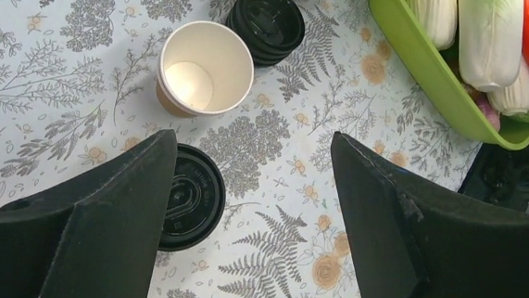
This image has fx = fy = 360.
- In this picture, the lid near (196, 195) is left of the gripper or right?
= left
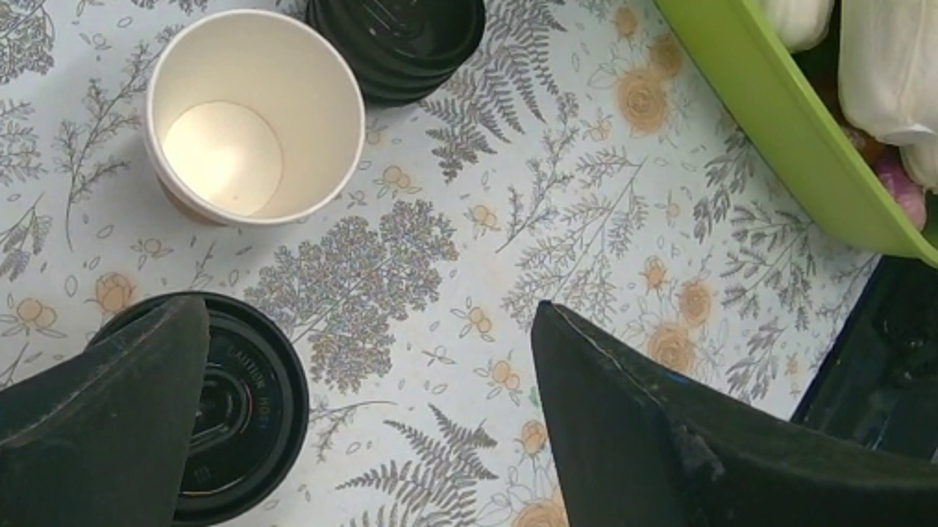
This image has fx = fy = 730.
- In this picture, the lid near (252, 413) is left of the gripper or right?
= left
